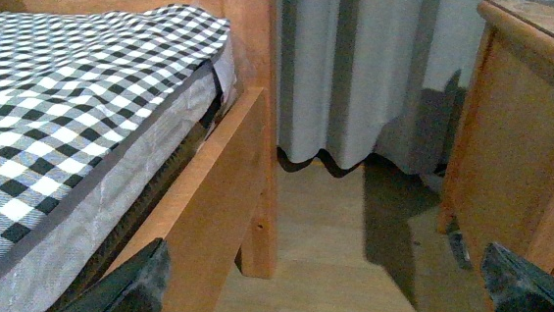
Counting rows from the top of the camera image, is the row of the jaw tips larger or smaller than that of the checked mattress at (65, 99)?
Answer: larger
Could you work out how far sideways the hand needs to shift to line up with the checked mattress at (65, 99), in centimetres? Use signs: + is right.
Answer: -15.6
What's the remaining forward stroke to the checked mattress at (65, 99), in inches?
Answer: 6.6
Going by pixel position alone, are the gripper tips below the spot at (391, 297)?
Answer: no
